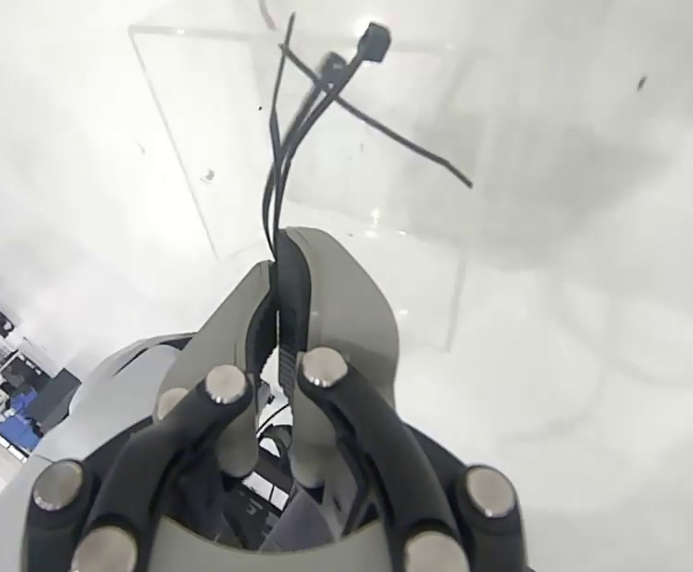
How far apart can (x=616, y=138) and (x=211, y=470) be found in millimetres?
114

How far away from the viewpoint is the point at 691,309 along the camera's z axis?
0.138 meters

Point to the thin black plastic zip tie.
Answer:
(275,191)

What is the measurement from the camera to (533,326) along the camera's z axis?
0.171 meters

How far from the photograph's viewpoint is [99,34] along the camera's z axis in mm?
159

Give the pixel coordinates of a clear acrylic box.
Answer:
(214, 96)

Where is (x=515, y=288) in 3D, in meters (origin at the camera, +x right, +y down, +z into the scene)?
(0.057, 0.001, 0.161)

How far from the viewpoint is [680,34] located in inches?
3.63

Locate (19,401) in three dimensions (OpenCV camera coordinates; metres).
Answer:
(-2.809, 1.040, 3.505)

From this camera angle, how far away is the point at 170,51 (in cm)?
14.9

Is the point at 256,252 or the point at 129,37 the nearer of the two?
the point at 129,37

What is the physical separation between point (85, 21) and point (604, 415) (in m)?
0.255

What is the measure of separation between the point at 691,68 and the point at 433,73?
5.1cm

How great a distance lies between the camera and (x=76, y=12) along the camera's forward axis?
156 millimetres

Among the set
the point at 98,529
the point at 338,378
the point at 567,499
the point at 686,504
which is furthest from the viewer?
the point at 567,499

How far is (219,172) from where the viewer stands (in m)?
0.187

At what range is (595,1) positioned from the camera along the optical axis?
94mm

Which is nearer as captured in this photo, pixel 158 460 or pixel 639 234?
pixel 158 460

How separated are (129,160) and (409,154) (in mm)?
151
